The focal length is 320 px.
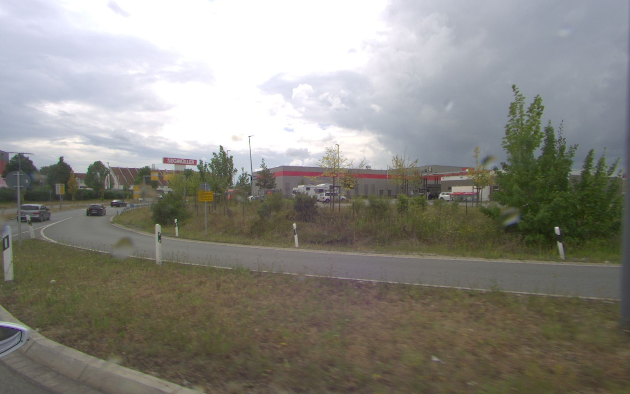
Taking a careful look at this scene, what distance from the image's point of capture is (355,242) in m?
15.9

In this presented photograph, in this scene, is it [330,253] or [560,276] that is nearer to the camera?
[560,276]

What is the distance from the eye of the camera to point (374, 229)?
16.3 meters

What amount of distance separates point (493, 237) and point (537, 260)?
4142mm

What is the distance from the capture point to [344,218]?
60.3ft

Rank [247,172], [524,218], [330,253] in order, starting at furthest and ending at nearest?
[247,172] > [524,218] > [330,253]

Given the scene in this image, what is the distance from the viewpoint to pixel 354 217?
1884 cm

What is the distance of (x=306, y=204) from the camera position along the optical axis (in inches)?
796

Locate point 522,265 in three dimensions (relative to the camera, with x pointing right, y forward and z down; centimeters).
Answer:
(610, 948, 175)

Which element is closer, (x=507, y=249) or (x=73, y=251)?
(x=73, y=251)

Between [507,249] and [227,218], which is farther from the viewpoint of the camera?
[227,218]

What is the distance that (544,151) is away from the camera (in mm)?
13828

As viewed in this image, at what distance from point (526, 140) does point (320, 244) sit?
10.5 m

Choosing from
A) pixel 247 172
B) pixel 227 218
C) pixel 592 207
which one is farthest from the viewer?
pixel 247 172

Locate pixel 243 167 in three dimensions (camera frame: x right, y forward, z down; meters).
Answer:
(-12.67, 57.07, -5.99)

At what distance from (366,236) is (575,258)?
8260 mm

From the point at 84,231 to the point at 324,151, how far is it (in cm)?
1691

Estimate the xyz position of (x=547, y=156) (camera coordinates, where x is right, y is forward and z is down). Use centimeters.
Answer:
(983, 1365, -190)

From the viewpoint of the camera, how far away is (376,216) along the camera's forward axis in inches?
708

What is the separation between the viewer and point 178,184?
42509mm

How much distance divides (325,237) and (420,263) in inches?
304

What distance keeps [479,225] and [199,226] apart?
19654 millimetres

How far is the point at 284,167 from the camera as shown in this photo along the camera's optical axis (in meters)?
69.8
